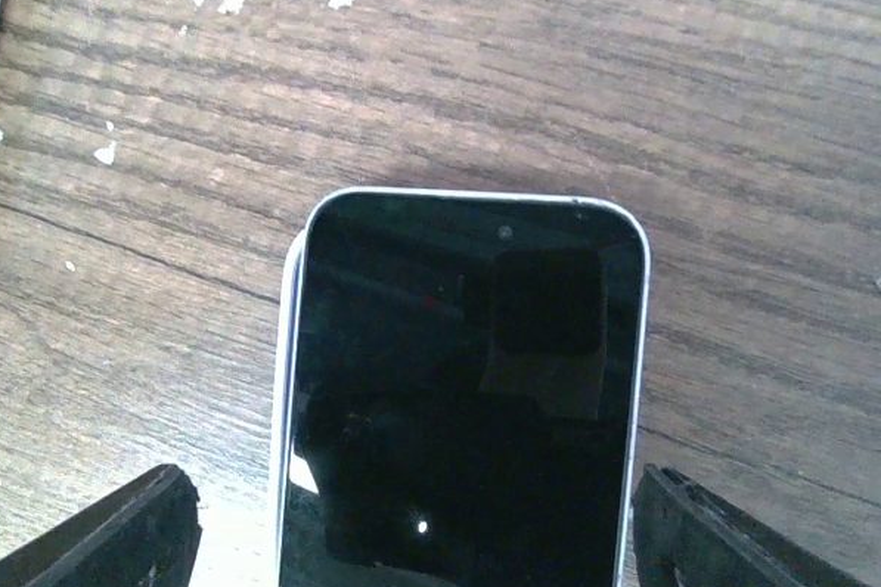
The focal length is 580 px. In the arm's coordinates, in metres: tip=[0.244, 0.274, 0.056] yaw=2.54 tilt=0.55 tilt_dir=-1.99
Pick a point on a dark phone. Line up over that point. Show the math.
Dark phone: at (470, 329)
Spot straight below the gripper: (427, 474)
Gap right in the image ≈ 0.008 m
Gap up in the image ≈ 0.030 m
Image right, in the arm's axes = (cos(yaw), sin(yaw)) = (cos(2.54), sin(2.54)) = (-0.824, 0.566)
Image up, in the arm's axes = (-sin(yaw), cos(yaw)) = (-0.566, -0.824)
Move = gap right * image right + gap up * image up = 0.008 * (-0.824, 0.566) + 0.030 * (-0.566, -0.824) = (-0.024, -0.020) m
New position = tip + move = (0.244, 0.274) + (-0.024, -0.020) = (0.220, 0.254) m
Distance to move = sqrt((-0.024)^2 + (-0.020)^2) = 0.031 m
Lined up before the move (within 0.02 m)? 0.031 >= 0.02, so no
